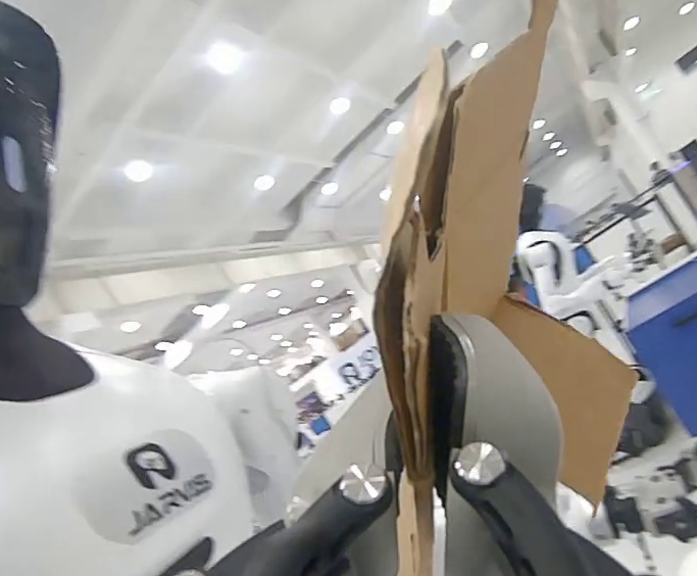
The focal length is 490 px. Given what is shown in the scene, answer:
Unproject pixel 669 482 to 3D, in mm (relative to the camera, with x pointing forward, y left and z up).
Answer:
(495, -368, -219)

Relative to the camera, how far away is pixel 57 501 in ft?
0.908

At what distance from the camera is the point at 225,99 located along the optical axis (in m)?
4.836

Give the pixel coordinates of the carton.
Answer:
(487,169)

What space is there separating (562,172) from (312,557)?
22.932 ft

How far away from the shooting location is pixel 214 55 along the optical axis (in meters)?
4.386

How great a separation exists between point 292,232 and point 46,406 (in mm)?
6753

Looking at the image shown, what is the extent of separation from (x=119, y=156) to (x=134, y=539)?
5036 mm

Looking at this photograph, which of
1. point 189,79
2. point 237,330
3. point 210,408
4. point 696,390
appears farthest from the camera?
point 237,330

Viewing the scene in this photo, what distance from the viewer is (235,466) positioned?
40.7cm

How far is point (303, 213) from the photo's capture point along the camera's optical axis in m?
6.955

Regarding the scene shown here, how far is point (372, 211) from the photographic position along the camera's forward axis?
7.055 m

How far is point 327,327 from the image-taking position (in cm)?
696.5

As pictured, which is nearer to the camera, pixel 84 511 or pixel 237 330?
pixel 84 511

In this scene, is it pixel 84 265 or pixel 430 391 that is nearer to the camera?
pixel 430 391

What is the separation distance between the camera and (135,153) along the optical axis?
15.853 feet

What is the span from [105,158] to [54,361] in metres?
4.898

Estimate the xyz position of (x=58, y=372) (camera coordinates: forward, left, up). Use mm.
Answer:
(362, 205, -60)
